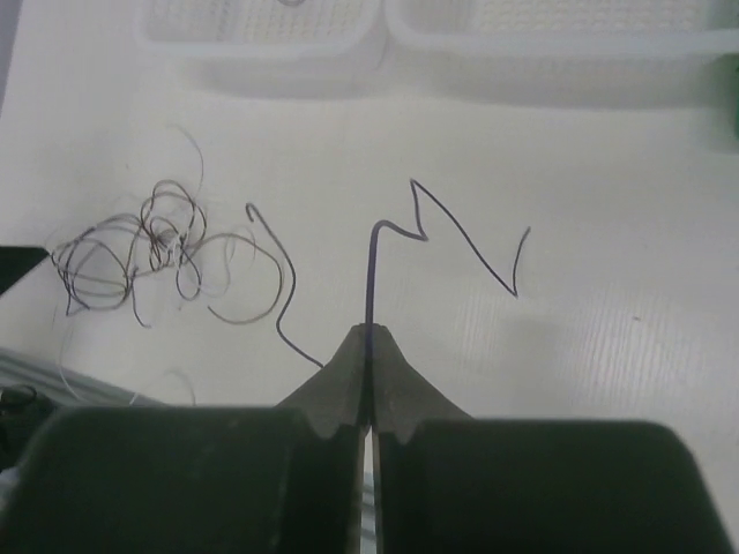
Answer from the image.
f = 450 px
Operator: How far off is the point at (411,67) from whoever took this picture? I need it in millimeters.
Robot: 458 millimetres
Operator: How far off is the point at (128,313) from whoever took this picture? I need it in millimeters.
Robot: 549 millimetres
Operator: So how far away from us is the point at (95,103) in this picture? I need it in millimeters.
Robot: 610 millimetres
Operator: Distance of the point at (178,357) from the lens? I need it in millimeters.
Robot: 517 millimetres
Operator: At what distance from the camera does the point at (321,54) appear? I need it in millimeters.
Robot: 371 millimetres
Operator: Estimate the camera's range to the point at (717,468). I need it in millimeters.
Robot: 339 millimetres
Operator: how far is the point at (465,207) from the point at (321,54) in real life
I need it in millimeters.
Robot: 181 millimetres
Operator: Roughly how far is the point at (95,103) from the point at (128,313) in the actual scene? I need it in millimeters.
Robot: 298 millimetres
